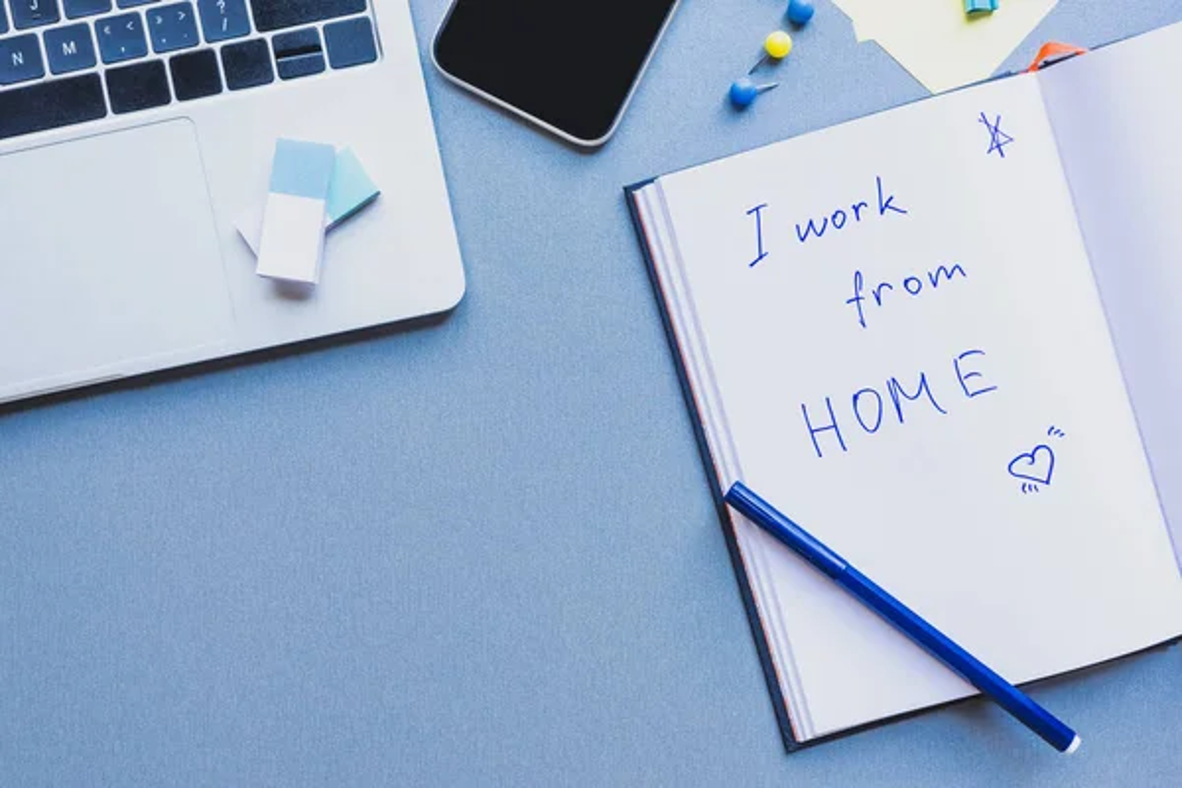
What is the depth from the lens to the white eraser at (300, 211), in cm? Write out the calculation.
Edge pixels: (305, 140), (285, 282)
Physical size across the view ≈ 6.0 cm
Size in the image = √((305 − 285)² + (282 − 140)²) = 143 px
Focal length ≈ 1090 px
Depth = focal length × physical size / size in the image = 1090 × 6.0 / 143 = 45.7 cm
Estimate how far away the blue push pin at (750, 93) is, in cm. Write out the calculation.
Edge pixels: (736, 110), (774, 82)
Physical size across the view ≈ 2.1 cm
Size in the image = √((774 − 736)² + (110 − 82)²) = 47 px
Depth = focal length × physical size / size in the image = 1090 × 2.1 / 47 = 48.7 cm
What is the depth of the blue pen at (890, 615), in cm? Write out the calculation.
Edge pixels: (728, 489), (1076, 748)
Physical size across the view ≈ 19.0 cm
Size in the image = √((1076 − 728)² + (748 − 489)²) = 434 px
Depth = focal length × physical size / size in the image = 1090 × 19.0 / 434 = 47.7 cm
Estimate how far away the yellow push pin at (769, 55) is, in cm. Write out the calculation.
Edge pixels: (777, 30), (755, 73)
Physical size across the view ≈ 2.2 cm
Size in the image = √((777 − 755)² + (73 − 30)²) = 48 px
Depth = focal length × physical size / size in the image = 1090 × 2.2 / 48 = 50.0 cm
